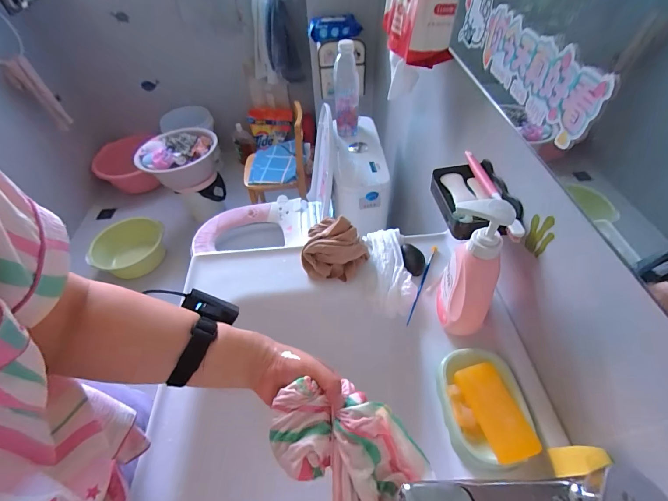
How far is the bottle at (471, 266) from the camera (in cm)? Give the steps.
Edge pixels: (488, 198), (458, 335)
Real span ≈ 17.6 cm
Span in pixels = sqrt((488 - 458)^2 + (335 - 198)^2) = 140 px
Focal length ≈ 320 px
Depth = focal length * real span / span in pixels = 320 * 17.6 / 140 = 40.2 cm
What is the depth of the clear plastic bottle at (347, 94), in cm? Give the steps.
Edge pixels: (346, 39), (346, 138)
Real span ≈ 28.5 cm
Span in pixels = 138 - 39 = 99 px
Depth = focal length * real span / span in pixels = 320 * 28.5 / 99 = 92.1 cm
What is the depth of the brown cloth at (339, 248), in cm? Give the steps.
Edge pixels: (301, 254), (368, 254)
Real span ≈ 11.4 cm
Span in pixels = 368 - 301 = 67 px
Depth = focal length * real span / span in pixels = 320 * 11.4 / 67 = 54.4 cm
